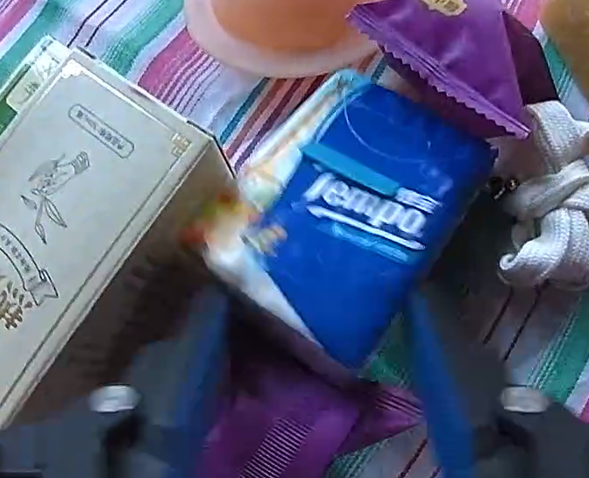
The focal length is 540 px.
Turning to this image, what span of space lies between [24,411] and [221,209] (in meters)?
0.071

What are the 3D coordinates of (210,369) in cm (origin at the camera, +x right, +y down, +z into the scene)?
(-1.5, 2.5, 9.7)

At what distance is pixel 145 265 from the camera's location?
0.125 m

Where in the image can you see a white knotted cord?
(561, 221)

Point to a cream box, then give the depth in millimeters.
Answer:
[48, 233], 117 millimeters

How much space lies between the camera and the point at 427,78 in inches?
5.08

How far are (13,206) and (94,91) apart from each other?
0.116 ft

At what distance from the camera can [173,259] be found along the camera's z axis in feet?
0.450

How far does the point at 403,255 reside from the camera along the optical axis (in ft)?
0.409

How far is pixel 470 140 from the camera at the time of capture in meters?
0.131

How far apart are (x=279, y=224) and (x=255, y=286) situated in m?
0.016

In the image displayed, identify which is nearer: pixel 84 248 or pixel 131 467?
pixel 131 467

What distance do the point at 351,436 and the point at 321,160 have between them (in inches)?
2.83

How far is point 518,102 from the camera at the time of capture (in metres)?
0.125

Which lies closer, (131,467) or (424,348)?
(131,467)

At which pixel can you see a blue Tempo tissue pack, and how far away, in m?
[373,216], 0.128 m

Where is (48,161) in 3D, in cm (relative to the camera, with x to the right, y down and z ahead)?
(-6.0, -1.7, 12.1)

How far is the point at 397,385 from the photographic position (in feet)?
0.483

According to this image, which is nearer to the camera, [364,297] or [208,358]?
[208,358]

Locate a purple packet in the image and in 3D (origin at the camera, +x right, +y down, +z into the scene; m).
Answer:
[266,470], at (-0.007, 0.060, 0.129)

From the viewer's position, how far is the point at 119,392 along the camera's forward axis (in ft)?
0.276
